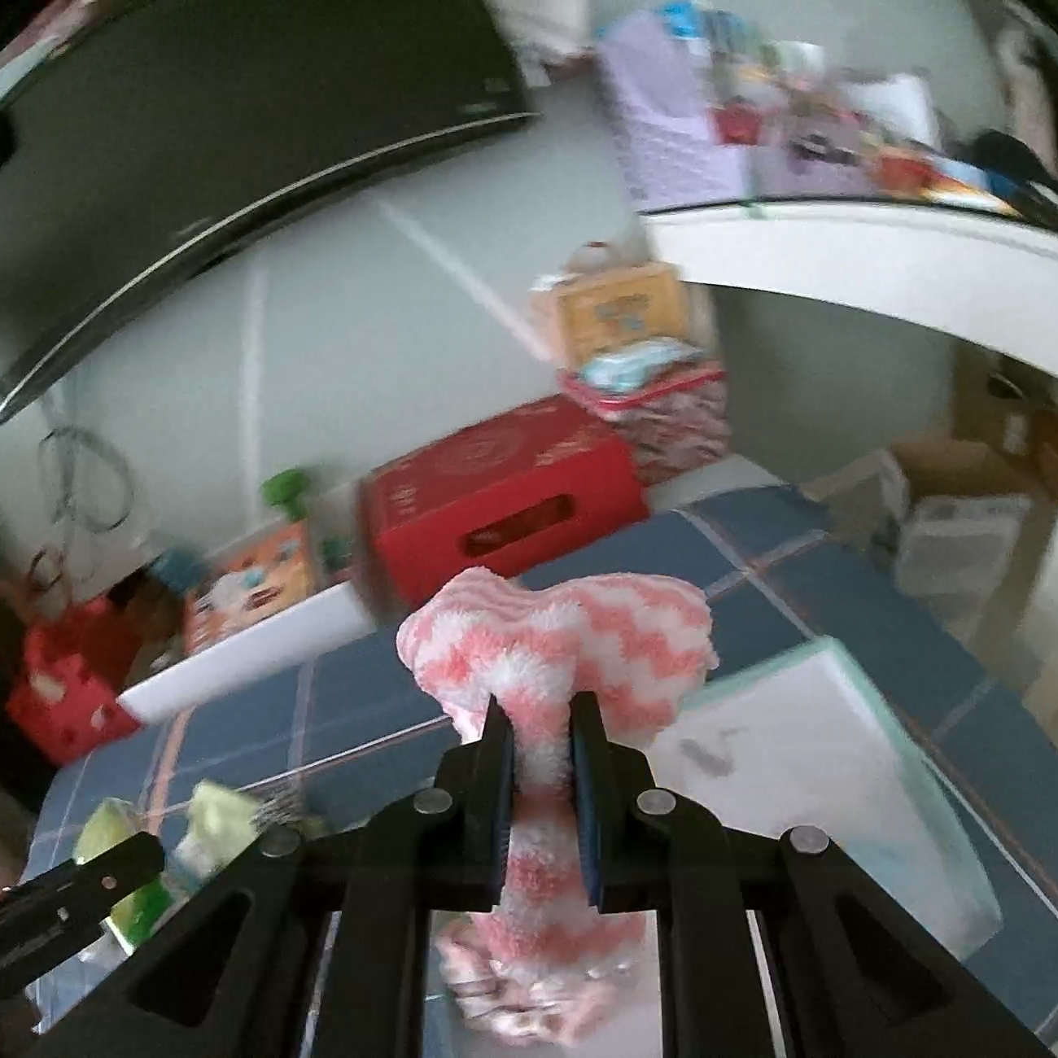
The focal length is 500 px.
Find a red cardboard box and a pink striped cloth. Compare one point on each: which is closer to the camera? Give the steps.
Red cardboard box: pixel (534, 483), depth ≈ 59.6 cm
Pink striped cloth: pixel (624, 637), depth ≈ 13.0 cm
Comparison: 13.0 < 59.6
Closer to the camera: pink striped cloth
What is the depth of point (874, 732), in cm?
25.4
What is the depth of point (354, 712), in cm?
42.5
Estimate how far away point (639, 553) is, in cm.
48.0
